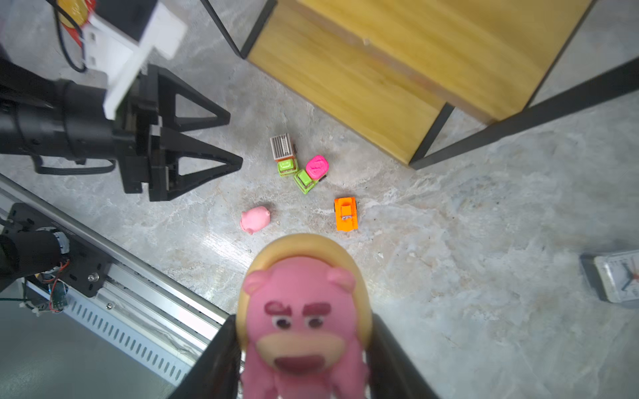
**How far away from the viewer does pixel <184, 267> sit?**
353 millimetres

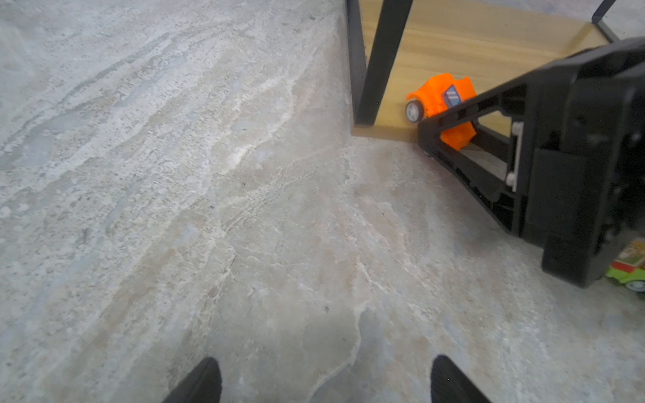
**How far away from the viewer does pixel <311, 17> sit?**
272 millimetres

